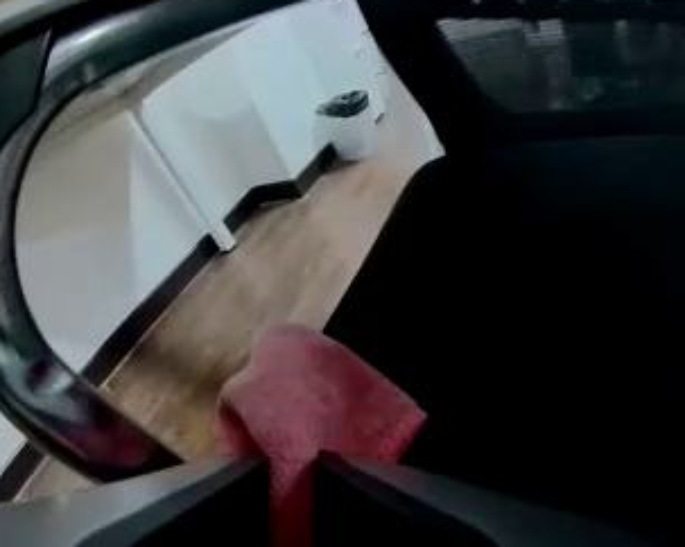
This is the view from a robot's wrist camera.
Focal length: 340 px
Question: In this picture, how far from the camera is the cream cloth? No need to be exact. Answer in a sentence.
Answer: This image doesn't seem to have a cream cloth in it.

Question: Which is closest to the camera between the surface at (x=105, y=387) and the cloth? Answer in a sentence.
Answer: The nearer to the camera, of the surface at (x=105, y=387) and the cloth, is the cloth.

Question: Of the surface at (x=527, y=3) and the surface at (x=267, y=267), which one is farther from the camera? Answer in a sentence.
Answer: Comparing the surface at (x=527, y=3) and the surface at (x=267, y=267), the more distant object is the surface at (x=267, y=267).

